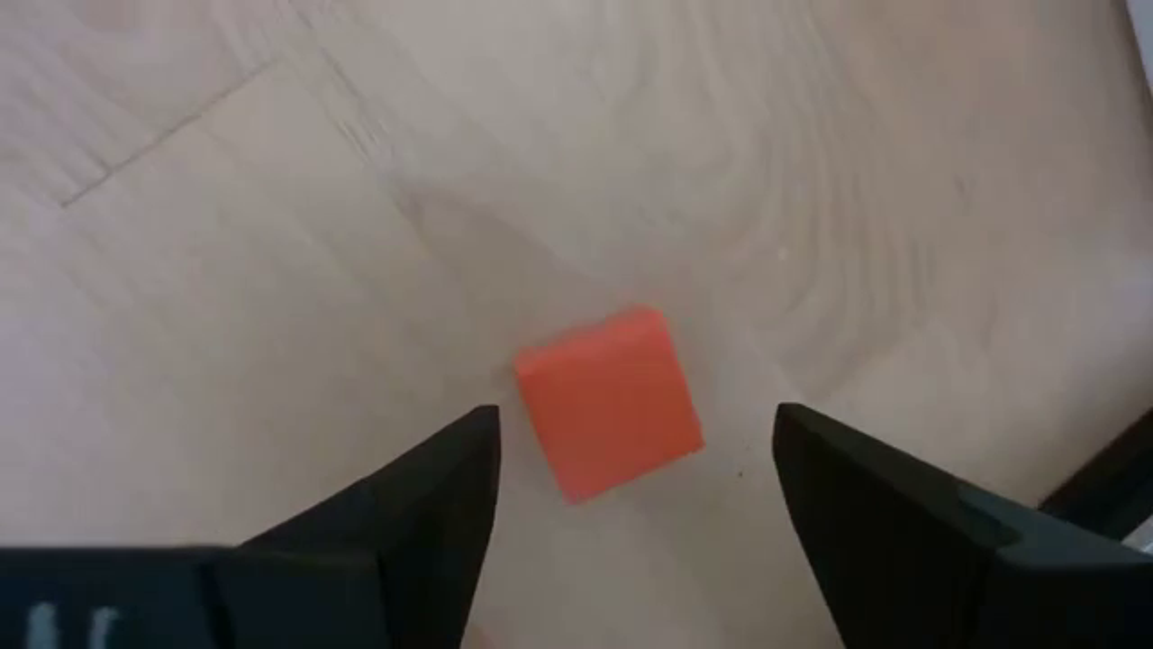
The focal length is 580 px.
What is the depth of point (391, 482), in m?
0.072
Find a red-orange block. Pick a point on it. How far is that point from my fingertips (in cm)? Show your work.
Where the fingertips would meet: pixel (634, 425), depth ≈ 10.9 cm
Red-orange block: pixel (602, 379), depth ≈ 11.2 cm
Forward = object depth − fingertip depth = 11.2 − 10.9 = 0.3 cm
Right of the fingertips ≈ -0.6 cm
Down from the fingertips ≈ -0.8 cm
Straight-line distance = √(forward² + right² + down²) = √(0.3² + (-0.6)² + (-0.8)²) = 1.0 cm
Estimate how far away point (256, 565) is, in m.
0.038
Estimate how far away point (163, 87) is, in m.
0.097
